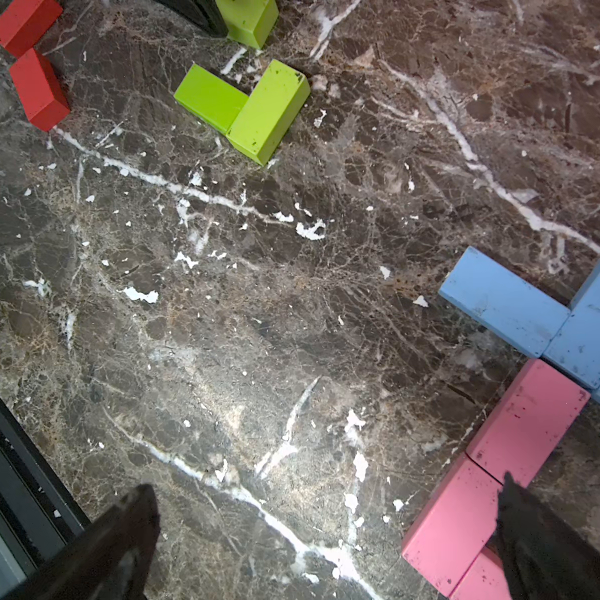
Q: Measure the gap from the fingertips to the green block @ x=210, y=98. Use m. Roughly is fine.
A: 0.25
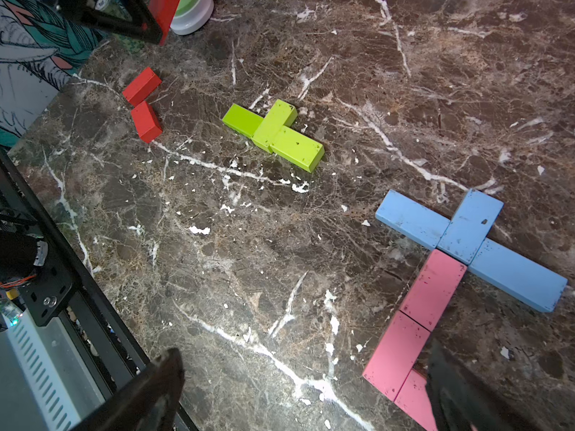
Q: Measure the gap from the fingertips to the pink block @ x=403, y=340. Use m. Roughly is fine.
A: 0.14
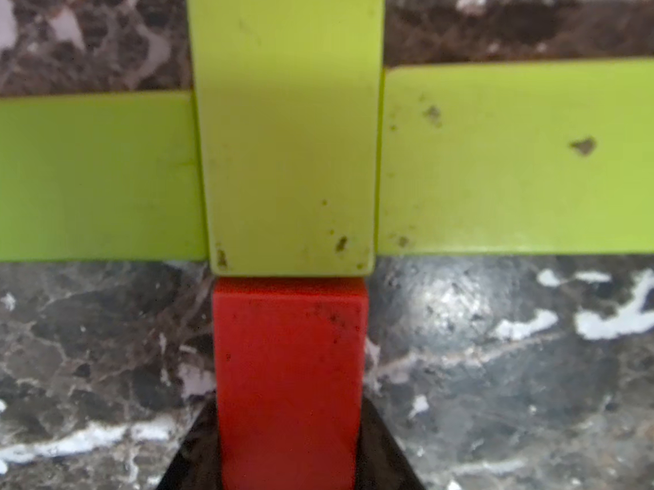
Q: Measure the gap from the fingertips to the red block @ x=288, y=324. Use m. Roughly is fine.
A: 0.04
